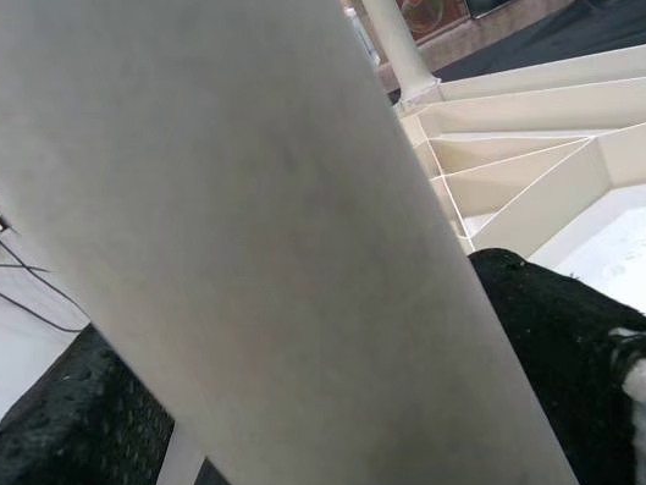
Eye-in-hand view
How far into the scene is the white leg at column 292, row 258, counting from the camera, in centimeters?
Estimated at 5.5 centimeters.
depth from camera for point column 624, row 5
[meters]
0.566 meters or so.
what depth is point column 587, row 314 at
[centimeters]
It's roughly 6.5 centimeters from the lens.
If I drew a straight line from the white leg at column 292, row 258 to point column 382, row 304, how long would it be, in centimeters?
Estimated: 1.2 centimeters.
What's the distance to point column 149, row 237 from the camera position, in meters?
The camera is 0.054 meters from point column 149, row 237.
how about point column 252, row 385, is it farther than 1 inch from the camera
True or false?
true
